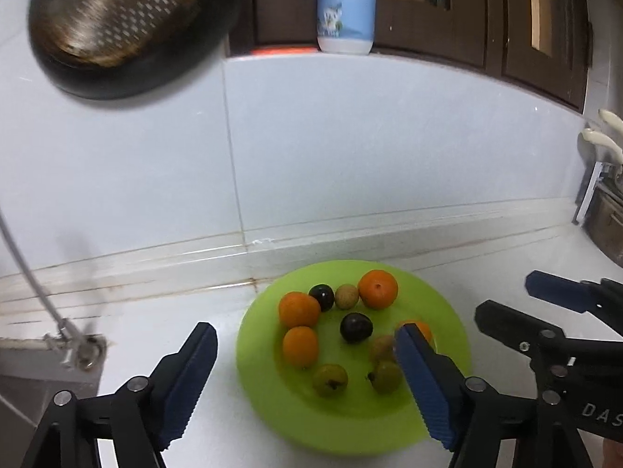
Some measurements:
Real dimensions only: which is smaller, the dull green fruit located at (331, 378) or the orange fruit located at (378, 285)?
Answer:
dull green fruit
To end up at the orange fruit located at (378, 285), does the green plate located at (357, 422) have to move farther from the camera or closer to it?
Answer:
farther
Should the orange fruit located at (378, 285) go down or up in the frame in order to reach the green plate located at (357, 422)?
Answer:
down
